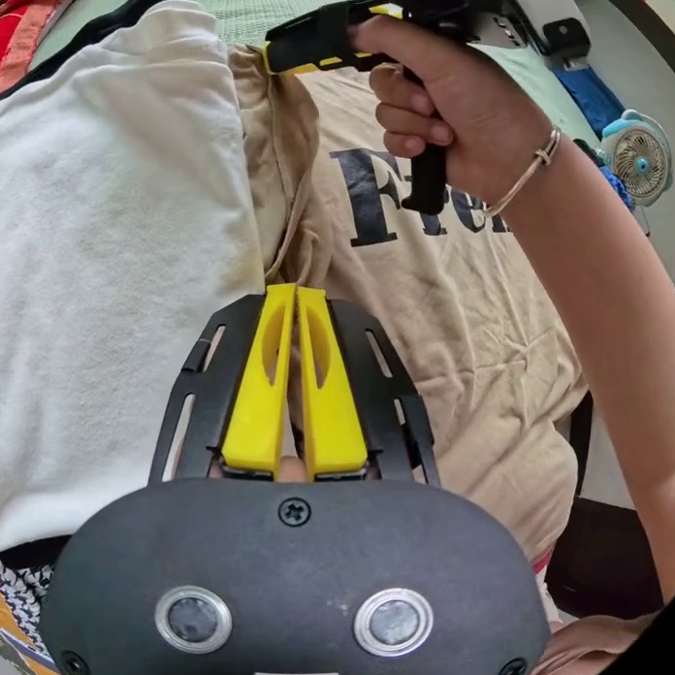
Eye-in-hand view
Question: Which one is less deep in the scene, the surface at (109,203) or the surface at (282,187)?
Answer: the surface at (109,203)

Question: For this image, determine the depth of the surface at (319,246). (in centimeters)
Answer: 22.5 centimetres

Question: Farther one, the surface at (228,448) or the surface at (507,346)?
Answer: the surface at (507,346)

